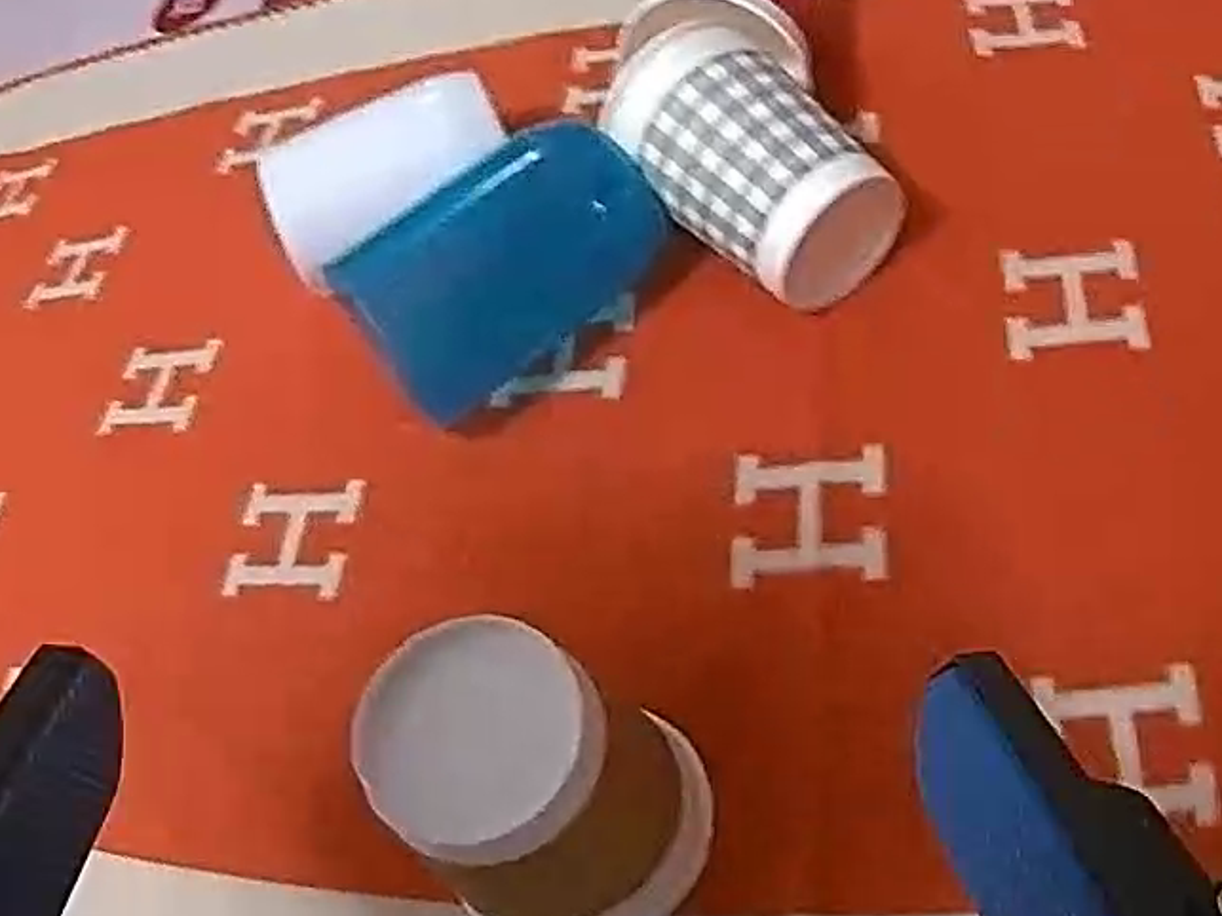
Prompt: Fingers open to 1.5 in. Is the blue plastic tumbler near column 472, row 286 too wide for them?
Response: Yes

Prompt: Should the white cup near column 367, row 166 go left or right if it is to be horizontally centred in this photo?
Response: Right

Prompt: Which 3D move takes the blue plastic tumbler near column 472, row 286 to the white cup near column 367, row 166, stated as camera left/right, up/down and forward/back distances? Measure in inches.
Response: Left 1.6 in, up 1.9 in and forward 2.0 in

